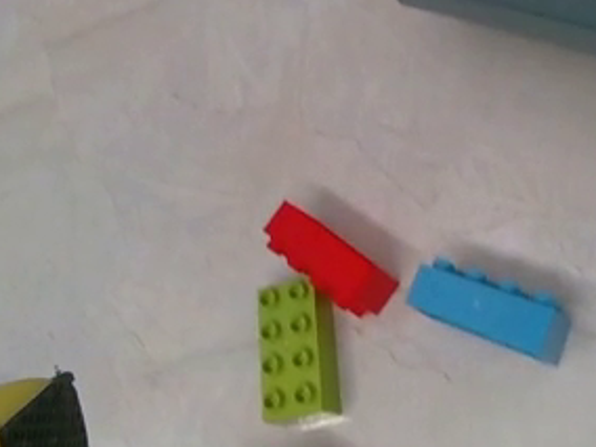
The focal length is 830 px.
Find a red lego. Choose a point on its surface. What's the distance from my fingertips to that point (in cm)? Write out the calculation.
Where the fingertips would meet: at (391, 418), depth: about 9.3 cm
Red lego: at (330, 257), depth: about 38.7 cm
Forward = object depth - fingertip depth = 38.7 - 9.3 = 29.4 cm
Right of the fingertips: about -2.4 cm
Down from the fingertips: about 3.5 cm
Distance = sqrt(forward^2 + right^2 + down^2) = sqrt(29.4^2 + (-2.4)^2 + 3.5^2) = 29.7 cm
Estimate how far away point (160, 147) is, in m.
0.500
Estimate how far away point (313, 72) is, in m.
0.476
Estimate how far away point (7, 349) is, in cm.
48.3
